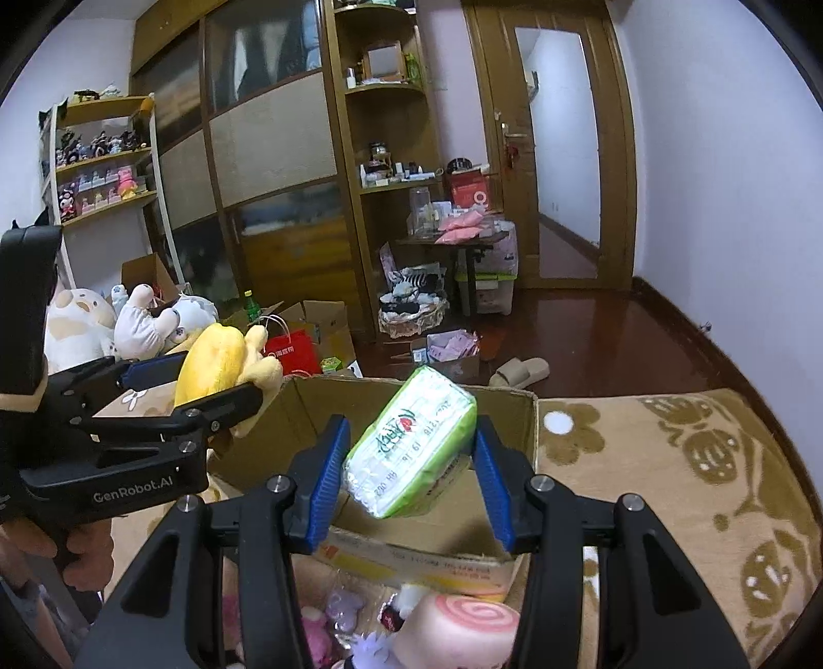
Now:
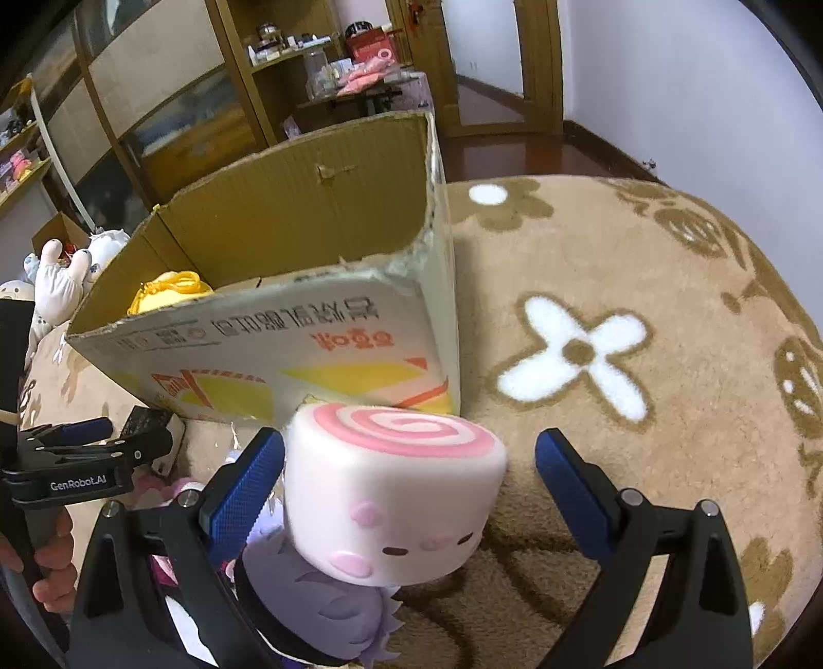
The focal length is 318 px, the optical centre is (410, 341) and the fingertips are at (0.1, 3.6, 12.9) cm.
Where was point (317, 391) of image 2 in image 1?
[429, 582]
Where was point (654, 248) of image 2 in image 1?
[672, 481]
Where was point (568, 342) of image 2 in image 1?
[585, 562]
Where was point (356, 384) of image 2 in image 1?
[456, 585]
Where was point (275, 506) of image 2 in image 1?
[379, 637]
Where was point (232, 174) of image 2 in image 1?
[371, 383]
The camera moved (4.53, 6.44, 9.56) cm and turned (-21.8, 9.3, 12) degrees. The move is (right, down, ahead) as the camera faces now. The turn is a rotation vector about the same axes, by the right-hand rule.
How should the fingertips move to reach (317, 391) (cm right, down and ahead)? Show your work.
In image 1: (429, 582)
Lens distortion: too large to triangulate
Depth ≈ 12.5 cm
Right of the camera = (x - centre x) · depth / focal length = (317 - 410) · 12.5 / 318 = -3.7 cm
Down from the camera = (y - centre y) · depth / focal length = (391 - 341) · 12.5 / 318 = 2.0 cm
Offset = (right, down, depth) - fingertips = (-3.7, 2.0, 12.5) - (0.1, 3.6, 12.9) = (-3.8, -1.6, -0.4) cm
Would the fingertips close on that exact spot? maybe
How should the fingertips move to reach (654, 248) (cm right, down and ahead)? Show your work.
In image 1: (672, 481)
Lens distortion: too large to triangulate
Depth ≈ 18.9 cm
Right of the camera ≈ 19.4 cm
Down from the camera ≈ -7.4 cm
Offset = (right, down, depth) - fingertips = (19.4, -7.4, 18.9) - (0.1, 3.6, 12.9) = (19.3, -11.0, 6.0) cm
Would the fingertips close on that exact spot? no
